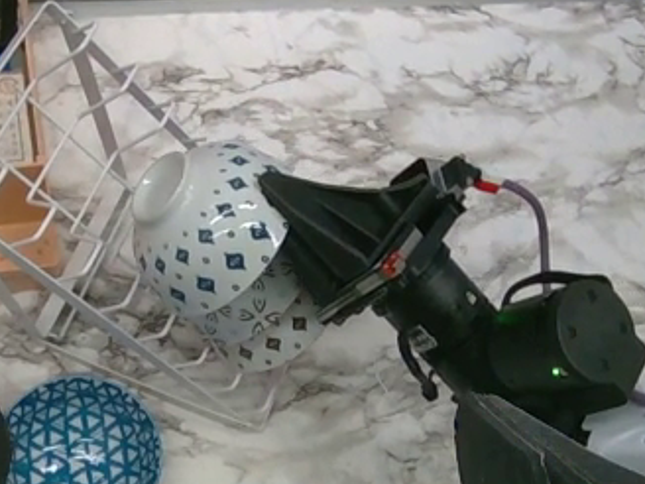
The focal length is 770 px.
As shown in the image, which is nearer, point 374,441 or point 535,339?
point 535,339

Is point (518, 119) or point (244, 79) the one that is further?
point (518, 119)

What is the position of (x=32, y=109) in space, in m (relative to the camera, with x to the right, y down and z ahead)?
(-0.248, -0.113, 0.654)

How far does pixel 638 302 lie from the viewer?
753 millimetres

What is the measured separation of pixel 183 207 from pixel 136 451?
188 mm

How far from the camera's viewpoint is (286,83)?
770 millimetres

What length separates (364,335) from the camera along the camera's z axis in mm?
668

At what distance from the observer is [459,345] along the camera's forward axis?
47.5 centimetres

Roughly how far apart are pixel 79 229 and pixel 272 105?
0.23 meters

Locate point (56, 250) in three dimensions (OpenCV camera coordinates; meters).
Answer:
(-0.210, 0.007, 0.597)

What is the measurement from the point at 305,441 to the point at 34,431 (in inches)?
8.40

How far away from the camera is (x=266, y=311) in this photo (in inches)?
19.77

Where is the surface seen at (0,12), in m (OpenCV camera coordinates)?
(-0.283, -0.201, 0.677)

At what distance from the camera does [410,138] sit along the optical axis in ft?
2.54

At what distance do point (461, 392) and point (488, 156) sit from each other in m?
0.36

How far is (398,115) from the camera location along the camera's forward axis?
30.94 inches

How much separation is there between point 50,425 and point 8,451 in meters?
0.40

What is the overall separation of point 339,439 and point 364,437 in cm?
2.2

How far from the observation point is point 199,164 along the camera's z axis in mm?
461

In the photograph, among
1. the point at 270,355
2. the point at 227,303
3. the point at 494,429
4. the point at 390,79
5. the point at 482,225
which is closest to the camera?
the point at 494,429

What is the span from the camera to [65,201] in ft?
2.15

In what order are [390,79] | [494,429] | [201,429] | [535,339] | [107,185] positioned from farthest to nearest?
[390,79] → [107,185] → [201,429] → [535,339] → [494,429]

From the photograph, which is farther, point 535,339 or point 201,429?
point 201,429
